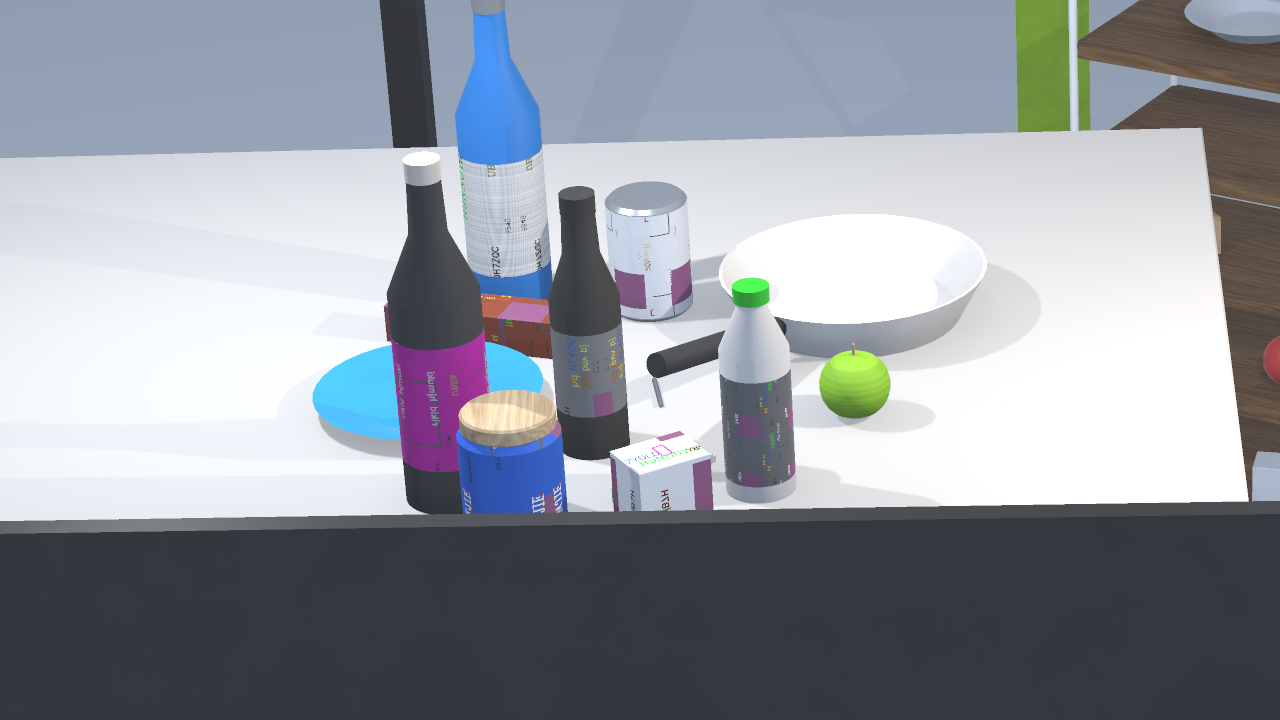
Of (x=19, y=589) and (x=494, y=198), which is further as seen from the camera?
(x=494, y=198)

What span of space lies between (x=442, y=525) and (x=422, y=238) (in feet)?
1.203

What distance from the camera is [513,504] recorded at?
3103 millimetres

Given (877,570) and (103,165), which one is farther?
(103,165)

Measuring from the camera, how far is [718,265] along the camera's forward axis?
11.931 ft

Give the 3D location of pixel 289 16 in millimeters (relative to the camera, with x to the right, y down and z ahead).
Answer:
(-591, -579, 6598)

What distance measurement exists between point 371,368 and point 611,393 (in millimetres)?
282

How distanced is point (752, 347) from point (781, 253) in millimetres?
457

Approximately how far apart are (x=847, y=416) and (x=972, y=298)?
0.897 ft

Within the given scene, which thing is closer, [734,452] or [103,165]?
[734,452]

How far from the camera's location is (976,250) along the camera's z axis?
11.566 ft

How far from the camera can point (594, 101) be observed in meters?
6.161

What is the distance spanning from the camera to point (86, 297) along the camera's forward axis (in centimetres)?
365.9

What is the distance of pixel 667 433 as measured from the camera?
332.6 cm

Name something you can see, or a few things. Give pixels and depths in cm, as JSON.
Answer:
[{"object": "box", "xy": [662, 475], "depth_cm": 311.2}, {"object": "bottle", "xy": [756, 399], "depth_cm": 315.9}]

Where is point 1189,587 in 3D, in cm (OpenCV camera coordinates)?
(39.4, 16.3, 280.8)

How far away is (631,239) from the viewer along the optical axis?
11.470 ft

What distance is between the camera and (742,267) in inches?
139.93
